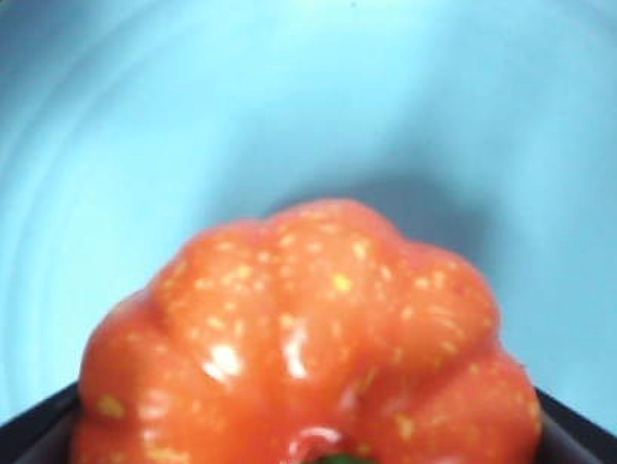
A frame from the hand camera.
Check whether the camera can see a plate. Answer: yes
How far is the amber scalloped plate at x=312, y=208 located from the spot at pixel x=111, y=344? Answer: no amber scalloped plate visible
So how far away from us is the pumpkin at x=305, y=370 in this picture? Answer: about 99mm
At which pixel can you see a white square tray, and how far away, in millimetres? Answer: not visible
